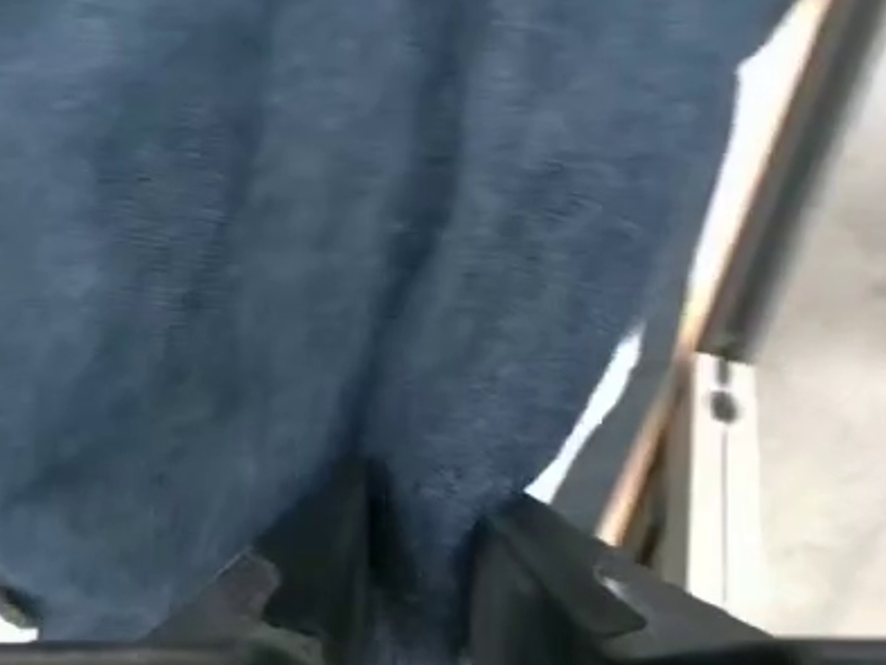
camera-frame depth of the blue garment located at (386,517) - 97 mm
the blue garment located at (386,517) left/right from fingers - Left: 4 mm
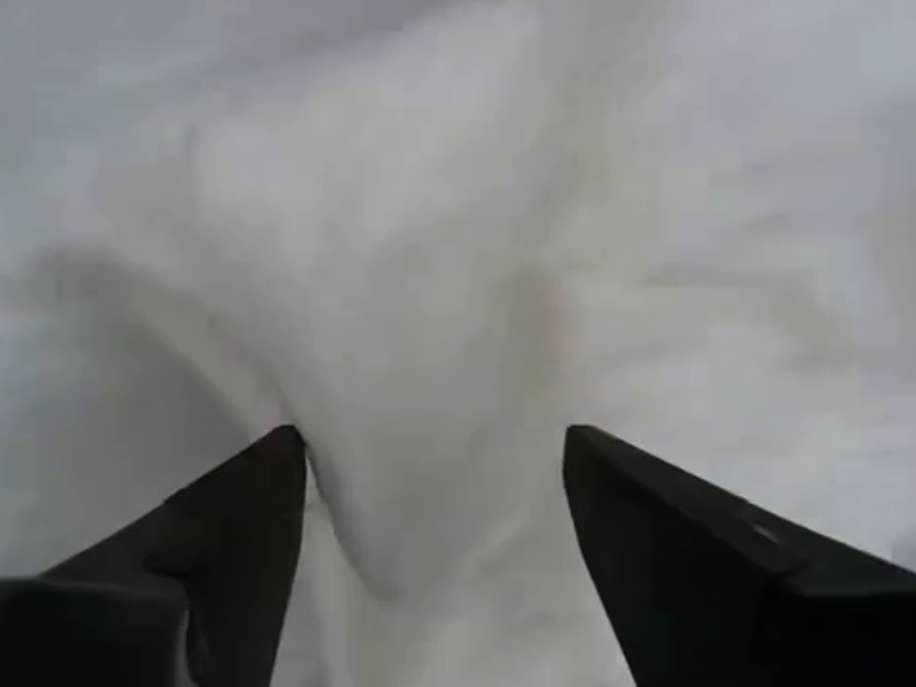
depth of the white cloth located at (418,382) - 162 mm
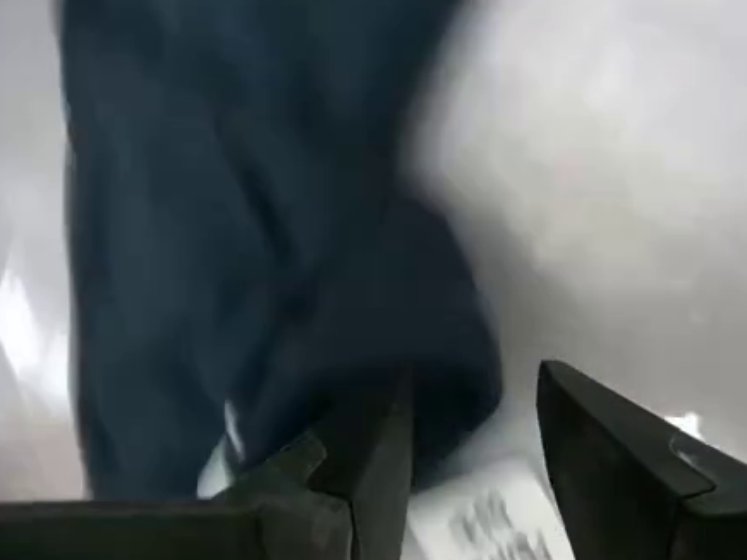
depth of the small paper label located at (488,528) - 161 mm
